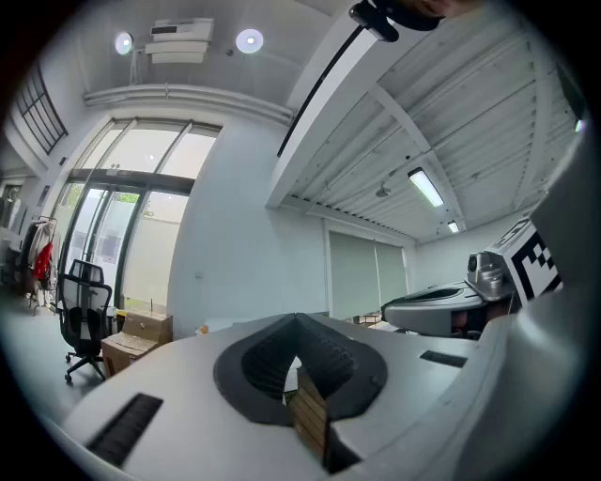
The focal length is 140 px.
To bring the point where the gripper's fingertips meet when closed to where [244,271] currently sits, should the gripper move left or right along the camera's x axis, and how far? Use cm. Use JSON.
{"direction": "left", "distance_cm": 77.0}

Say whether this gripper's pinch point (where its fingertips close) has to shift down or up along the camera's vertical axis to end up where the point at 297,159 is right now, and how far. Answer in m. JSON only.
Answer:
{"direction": "up", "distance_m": 0.921}

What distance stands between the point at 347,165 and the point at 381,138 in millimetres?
564

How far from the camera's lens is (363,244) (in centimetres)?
348.4

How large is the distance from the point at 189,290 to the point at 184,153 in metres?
2.712

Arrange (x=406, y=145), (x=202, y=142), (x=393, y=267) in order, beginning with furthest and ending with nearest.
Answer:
1. (x=393, y=267)
2. (x=202, y=142)
3. (x=406, y=145)

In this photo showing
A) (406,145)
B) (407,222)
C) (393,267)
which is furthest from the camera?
(393,267)

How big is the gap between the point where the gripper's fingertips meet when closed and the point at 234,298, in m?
1.919

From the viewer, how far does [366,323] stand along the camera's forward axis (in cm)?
239.8

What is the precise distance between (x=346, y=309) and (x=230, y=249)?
2464mm

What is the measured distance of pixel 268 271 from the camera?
78.13 inches

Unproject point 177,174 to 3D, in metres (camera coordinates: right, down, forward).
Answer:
(-2.280, -1.235, 2.007)

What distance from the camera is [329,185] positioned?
210.9 cm

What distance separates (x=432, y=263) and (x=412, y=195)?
3.648 meters

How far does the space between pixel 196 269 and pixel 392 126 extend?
285.2cm

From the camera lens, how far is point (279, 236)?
2.233 metres

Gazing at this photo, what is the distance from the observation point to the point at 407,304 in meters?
0.118

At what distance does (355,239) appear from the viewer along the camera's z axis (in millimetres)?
3386

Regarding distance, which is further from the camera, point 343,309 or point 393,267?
point 393,267

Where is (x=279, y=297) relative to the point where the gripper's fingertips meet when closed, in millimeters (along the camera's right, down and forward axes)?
(-312, 766, 1834)

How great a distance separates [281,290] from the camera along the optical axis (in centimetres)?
198.6

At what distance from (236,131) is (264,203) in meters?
1.933

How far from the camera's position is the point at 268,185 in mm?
2419

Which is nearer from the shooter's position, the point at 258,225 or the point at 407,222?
the point at 258,225

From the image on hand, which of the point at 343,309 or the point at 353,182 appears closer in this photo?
the point at 353,182

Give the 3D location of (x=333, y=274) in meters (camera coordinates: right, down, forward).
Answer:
(0.665, 0.688, 2.750)

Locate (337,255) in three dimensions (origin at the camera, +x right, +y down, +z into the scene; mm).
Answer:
(788, 311, 2951)
